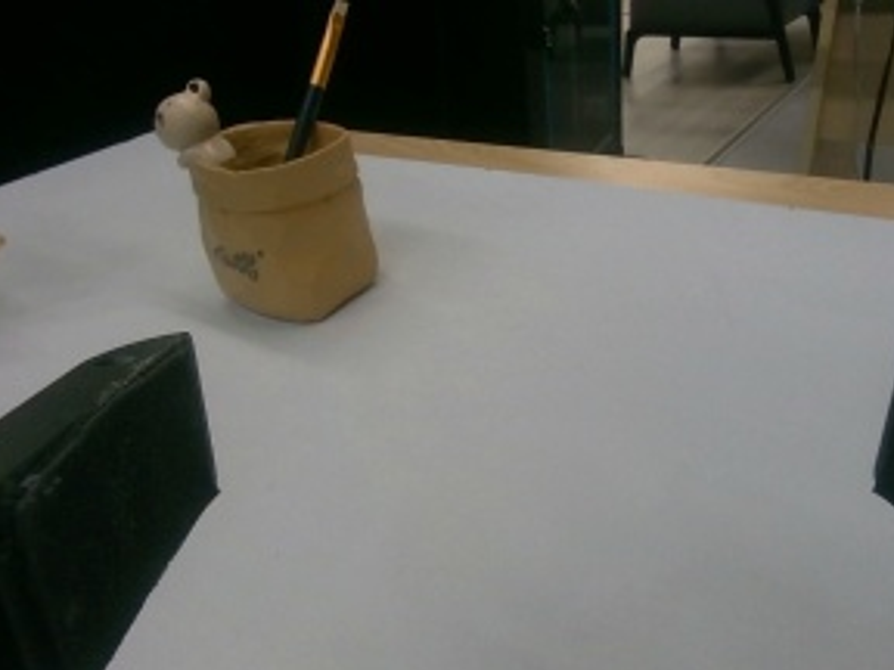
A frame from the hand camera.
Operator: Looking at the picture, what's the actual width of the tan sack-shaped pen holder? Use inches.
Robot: 3.1
